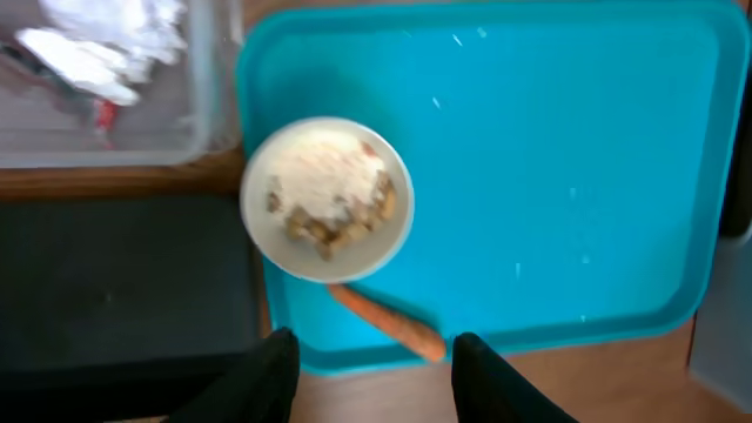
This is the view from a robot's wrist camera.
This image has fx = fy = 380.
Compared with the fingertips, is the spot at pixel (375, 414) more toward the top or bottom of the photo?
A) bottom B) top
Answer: A
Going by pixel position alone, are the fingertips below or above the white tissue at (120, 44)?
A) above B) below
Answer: B
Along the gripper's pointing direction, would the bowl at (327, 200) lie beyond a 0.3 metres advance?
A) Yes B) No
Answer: B
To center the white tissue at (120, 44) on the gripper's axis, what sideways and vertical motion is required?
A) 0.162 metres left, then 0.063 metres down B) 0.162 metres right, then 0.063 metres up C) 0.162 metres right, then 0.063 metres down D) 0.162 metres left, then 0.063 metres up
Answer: D
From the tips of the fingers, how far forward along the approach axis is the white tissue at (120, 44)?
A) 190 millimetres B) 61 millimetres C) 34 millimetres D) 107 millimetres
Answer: A
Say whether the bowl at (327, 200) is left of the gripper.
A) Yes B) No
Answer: A
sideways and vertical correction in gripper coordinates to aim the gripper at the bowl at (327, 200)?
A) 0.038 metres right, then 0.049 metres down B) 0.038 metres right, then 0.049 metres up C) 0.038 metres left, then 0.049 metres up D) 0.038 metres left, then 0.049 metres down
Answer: D
